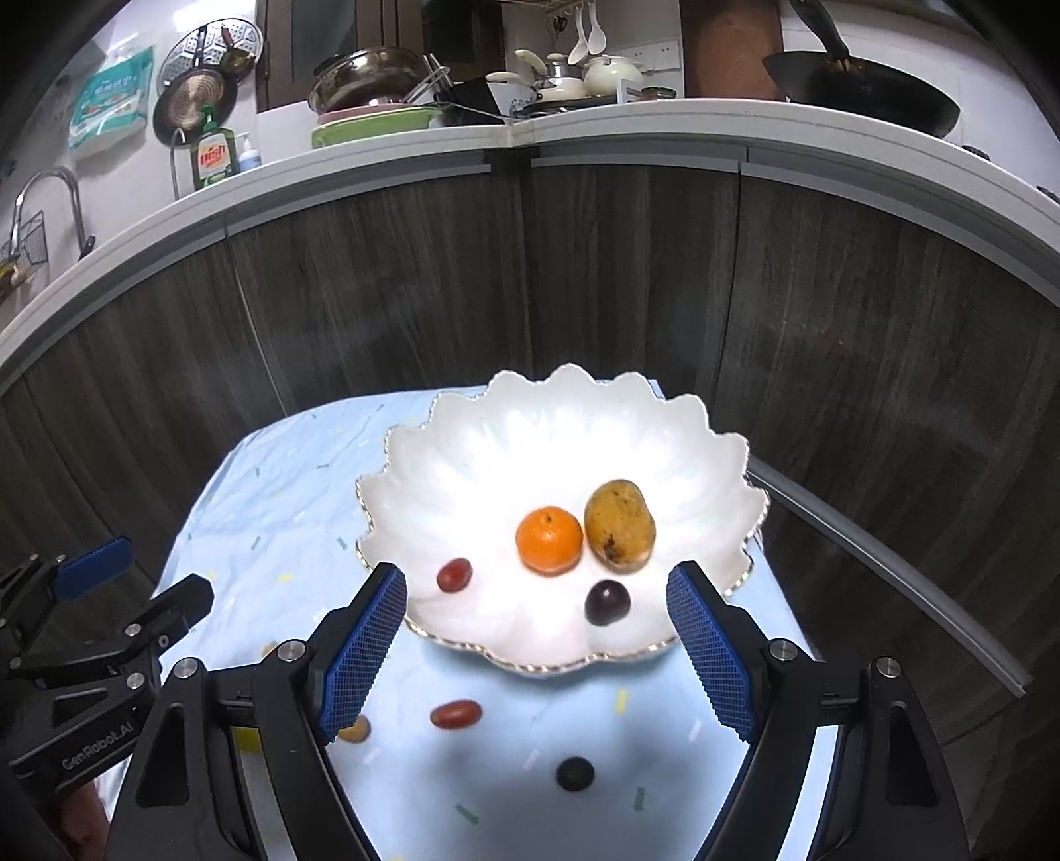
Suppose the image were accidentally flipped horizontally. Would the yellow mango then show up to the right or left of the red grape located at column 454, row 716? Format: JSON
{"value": "left"}
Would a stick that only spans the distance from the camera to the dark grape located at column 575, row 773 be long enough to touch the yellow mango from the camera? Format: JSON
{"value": "no"}
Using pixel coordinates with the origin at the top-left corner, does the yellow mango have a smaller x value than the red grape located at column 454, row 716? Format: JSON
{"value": "no"}
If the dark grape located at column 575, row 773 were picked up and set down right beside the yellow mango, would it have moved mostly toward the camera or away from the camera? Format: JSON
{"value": "away from the camera"}
